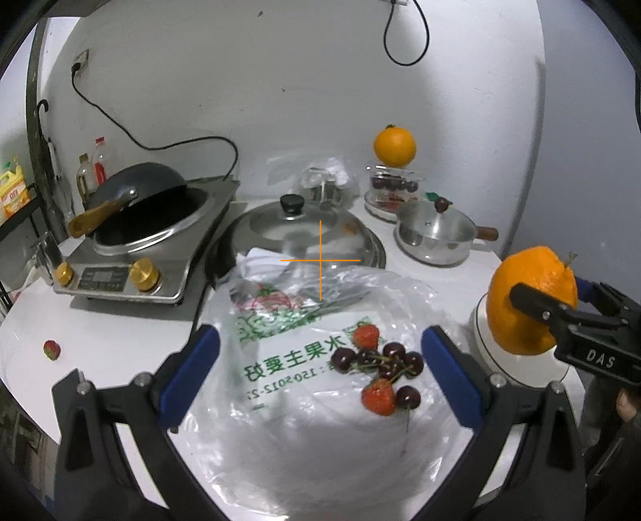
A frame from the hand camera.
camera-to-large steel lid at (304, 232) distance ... 0.380 m
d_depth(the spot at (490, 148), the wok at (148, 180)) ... 0.171 m
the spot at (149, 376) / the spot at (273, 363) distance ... 0.215 m
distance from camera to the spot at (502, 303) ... 0.147 m
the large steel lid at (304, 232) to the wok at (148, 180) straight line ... 0.360 m
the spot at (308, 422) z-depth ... 0.206 m
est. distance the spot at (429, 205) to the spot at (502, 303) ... 0.323 m
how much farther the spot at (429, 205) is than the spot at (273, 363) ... 0.167 m
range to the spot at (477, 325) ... 0.258 m
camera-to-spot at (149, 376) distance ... 0.065 m
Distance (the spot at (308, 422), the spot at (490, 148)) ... 0.836 m
